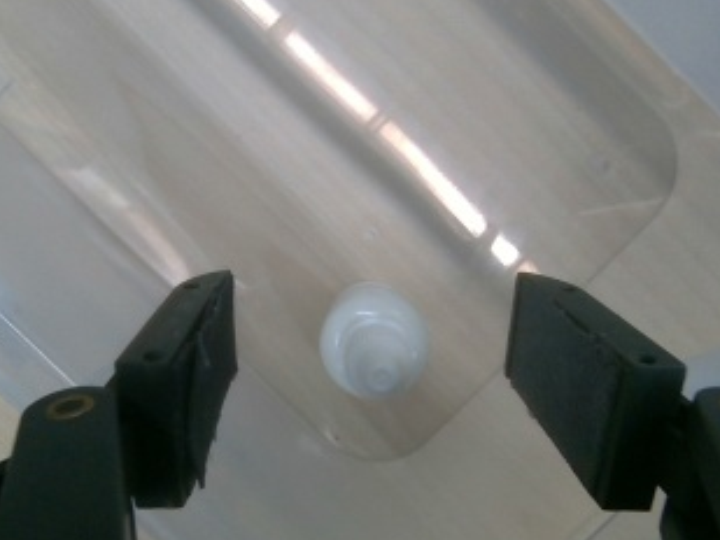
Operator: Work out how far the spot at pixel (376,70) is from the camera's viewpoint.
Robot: ~7.6 inches
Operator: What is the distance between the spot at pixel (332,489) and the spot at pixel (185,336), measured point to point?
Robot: ~5.8 inches
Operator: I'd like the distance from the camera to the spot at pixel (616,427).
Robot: ~2.9 inches
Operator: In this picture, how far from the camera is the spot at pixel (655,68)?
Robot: ~7.8 inches
